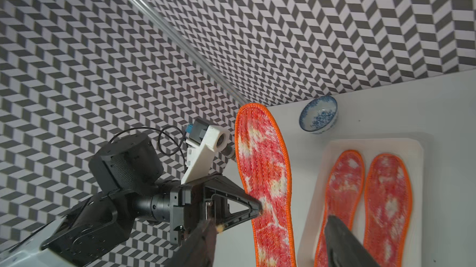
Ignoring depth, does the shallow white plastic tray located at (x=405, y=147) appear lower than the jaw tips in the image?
no
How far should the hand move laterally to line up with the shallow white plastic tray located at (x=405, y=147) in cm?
28.2 to the right
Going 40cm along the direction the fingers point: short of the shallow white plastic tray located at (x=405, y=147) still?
no
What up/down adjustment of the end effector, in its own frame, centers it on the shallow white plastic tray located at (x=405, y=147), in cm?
11.1 down
